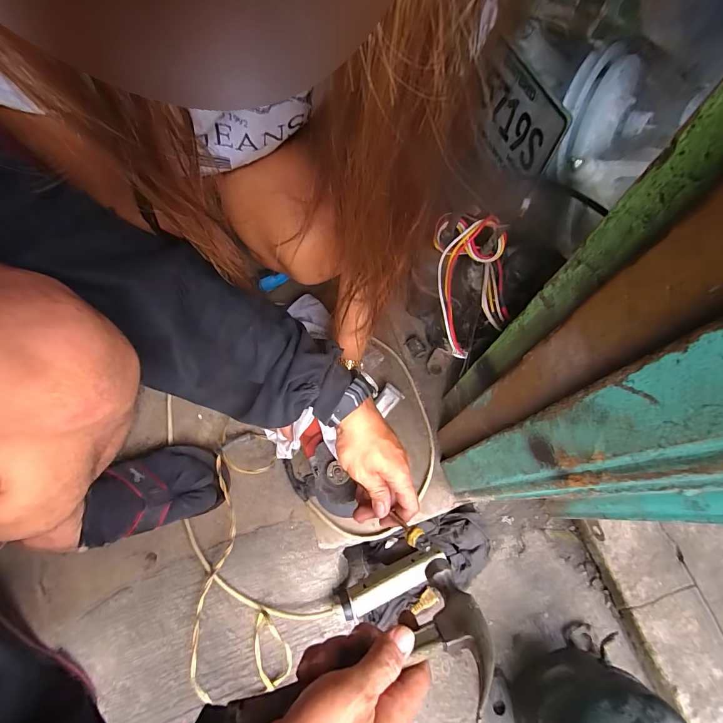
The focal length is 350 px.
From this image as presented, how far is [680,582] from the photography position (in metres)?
0.56

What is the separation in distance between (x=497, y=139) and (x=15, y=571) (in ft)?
3.00

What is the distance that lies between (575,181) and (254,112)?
0.35m

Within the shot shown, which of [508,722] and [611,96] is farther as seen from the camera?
[508,722]

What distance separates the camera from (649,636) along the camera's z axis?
53.3 centimetres

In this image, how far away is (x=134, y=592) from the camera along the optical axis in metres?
0.49

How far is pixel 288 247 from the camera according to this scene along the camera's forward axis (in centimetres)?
36.5

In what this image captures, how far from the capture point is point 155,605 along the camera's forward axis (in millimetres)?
485

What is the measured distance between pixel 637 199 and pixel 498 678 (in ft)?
2.20

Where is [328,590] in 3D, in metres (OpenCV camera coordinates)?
(-0.049, 0.339, 0.517)

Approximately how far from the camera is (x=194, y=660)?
0.46 meters

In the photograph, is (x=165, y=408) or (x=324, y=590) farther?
(x=165, y=408)

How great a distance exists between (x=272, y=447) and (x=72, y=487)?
322 millimetres

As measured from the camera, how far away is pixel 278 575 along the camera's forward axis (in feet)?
1.65

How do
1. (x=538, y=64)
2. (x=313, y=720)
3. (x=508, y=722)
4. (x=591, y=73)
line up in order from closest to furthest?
(x=313, y=720) → (x=591, y=73) → (x=538, y=64) → (x=508, y=722)

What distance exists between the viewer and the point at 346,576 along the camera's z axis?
552mm

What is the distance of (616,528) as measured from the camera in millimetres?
584

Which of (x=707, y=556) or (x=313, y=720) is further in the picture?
(x=707, y=556)

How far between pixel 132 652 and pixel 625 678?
64.5cm

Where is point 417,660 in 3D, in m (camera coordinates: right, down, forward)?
(0.044, 0.236, 0.276)

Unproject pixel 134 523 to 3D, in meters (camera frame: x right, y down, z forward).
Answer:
(-0.297, 0.211, 0.456)

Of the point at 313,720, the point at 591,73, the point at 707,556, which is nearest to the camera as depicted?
the point at 313,720

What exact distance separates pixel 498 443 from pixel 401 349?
0.31 m
